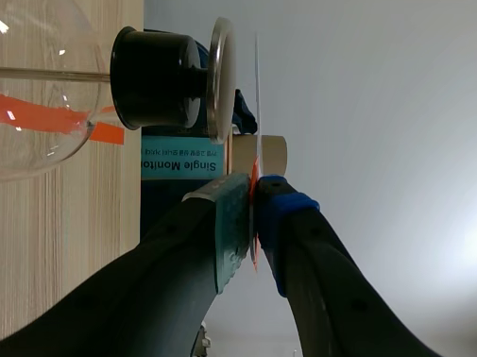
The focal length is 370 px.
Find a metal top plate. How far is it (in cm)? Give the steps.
Position in the image: (220, 82)
Endpoints: (218, 142), (223, 18)
Span in pixels = √((223 − 218)² + (142 − 18)²) = 124 px
Real span ≈ 4.5 cm
Distance = focal length × real span ÷ span in pixels = 370 × 4.5 ÷ 124 = 13.4 cm
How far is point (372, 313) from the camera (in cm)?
6.5
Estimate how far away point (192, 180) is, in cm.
56.7
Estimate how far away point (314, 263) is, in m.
0.08
